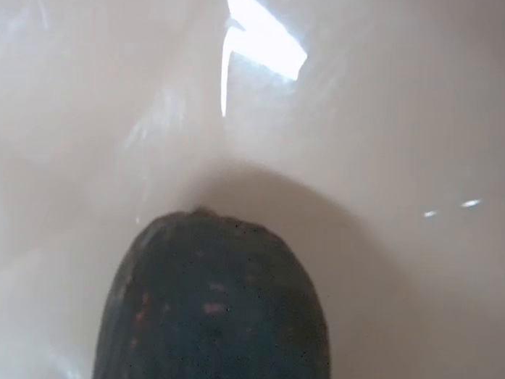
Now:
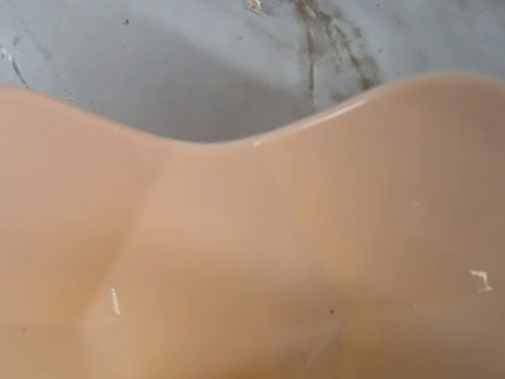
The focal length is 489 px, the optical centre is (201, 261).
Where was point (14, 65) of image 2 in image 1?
out of view
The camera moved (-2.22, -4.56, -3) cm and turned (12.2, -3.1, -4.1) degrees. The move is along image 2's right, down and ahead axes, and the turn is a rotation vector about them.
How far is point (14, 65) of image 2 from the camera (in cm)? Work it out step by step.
Same point in image 1: out of view, so can't triangulate
Depth by eye ≈ 15.4 cm
